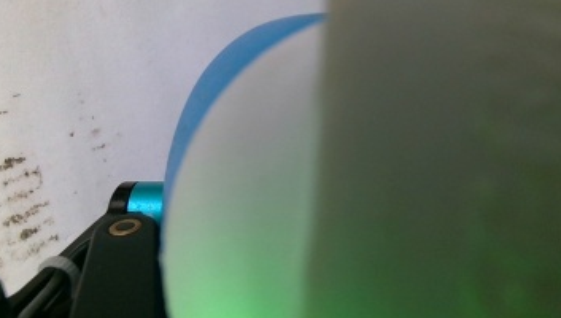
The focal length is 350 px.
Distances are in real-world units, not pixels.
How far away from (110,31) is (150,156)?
3.53 inches

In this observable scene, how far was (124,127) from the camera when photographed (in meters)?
0.22

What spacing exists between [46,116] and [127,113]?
0.168ft

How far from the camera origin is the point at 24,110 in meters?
0.22

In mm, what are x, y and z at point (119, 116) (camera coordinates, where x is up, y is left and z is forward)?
(27, 103, 219)

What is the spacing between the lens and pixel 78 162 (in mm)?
214

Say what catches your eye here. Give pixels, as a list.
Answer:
- bottle (204, 105)

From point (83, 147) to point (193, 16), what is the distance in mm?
111

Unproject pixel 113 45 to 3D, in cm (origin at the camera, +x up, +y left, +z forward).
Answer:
(7.5, 11.0, 22.6)

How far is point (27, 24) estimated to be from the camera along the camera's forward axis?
0.23 metres

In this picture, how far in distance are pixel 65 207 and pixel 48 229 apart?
0.054ft

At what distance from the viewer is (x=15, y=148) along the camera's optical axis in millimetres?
214

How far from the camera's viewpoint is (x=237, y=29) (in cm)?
23.2

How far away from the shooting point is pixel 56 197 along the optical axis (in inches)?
8.27

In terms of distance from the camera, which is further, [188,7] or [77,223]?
[188,7]

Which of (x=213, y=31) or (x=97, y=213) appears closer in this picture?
(x=97, y=213)

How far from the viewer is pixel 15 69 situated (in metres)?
0.22

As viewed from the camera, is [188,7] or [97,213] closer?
[97,213]
